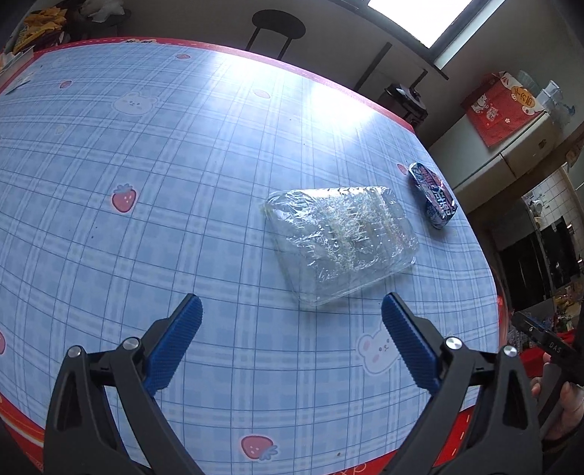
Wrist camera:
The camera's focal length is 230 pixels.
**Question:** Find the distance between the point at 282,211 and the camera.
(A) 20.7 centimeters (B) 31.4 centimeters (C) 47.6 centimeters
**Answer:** A

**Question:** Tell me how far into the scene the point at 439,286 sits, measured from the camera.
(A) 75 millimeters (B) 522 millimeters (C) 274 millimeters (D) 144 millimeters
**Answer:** C

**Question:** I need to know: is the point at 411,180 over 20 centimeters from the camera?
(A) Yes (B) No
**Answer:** A

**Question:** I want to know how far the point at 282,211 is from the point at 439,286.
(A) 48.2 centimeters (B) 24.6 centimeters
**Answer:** B

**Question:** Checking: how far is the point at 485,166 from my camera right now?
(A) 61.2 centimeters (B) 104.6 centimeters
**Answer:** B

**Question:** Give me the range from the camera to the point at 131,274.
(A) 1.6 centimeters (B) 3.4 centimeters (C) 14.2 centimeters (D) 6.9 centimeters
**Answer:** C

